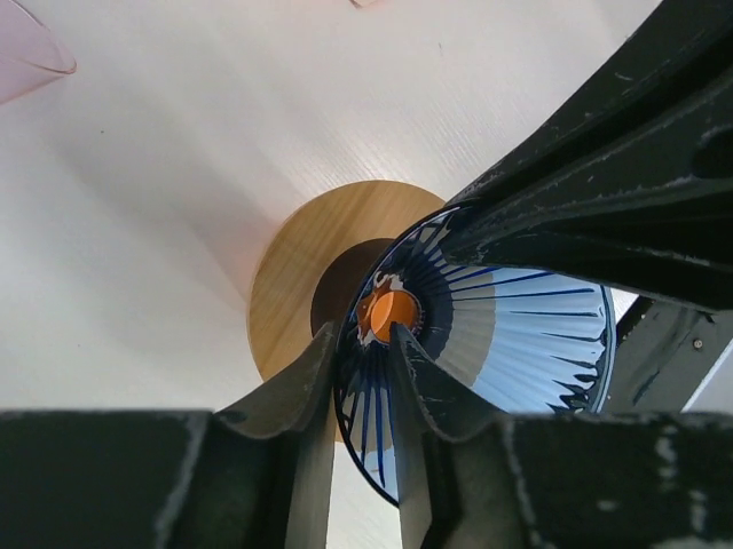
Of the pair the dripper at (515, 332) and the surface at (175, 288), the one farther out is the surface at (175, 288).
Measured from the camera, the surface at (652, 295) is 12 centimetres away.
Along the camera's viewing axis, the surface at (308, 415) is 7 centimetres out.
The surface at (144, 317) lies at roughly 29 centimetres from the camera.
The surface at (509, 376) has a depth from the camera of 16 centimetres.
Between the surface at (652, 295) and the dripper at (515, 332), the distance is 5 centimetres.
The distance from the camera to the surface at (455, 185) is 37 centimetres.
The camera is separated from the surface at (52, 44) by 27 centimetres.
